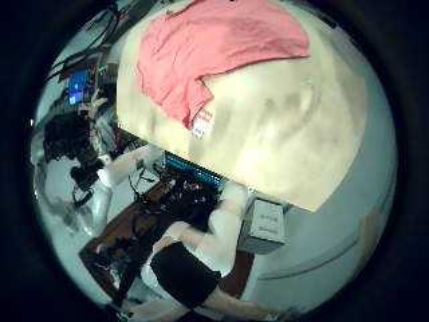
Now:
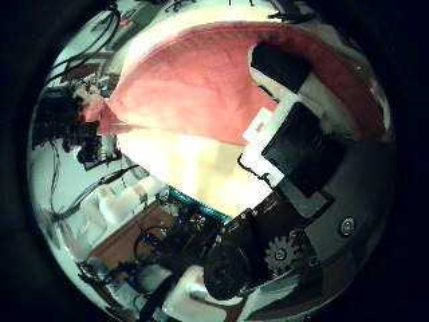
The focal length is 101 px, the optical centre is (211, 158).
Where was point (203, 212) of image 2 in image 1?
[199, 178]
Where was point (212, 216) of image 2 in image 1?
[208, 182]
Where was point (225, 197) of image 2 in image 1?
[215, 153]
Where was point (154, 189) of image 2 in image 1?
[151, 158]
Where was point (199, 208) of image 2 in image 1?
[193, 174]
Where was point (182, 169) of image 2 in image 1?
[175, 129]
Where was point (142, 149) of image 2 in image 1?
[140, 119]
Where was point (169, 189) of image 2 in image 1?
[166, 158]
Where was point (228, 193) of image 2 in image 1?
[217, 148]
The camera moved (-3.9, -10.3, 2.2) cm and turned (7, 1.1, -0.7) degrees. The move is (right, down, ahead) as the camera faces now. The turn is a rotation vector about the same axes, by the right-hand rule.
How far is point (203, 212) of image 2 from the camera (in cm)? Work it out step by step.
Same point in image 1: (199, 178)
Lens distortion: too large to triangulate
Depth ≈ 44.8 cm
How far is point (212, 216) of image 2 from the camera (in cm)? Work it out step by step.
Same point in image 1: (208, 182)
Lens distortion: too large to triangulate
Depth ≈ 43.2 cm
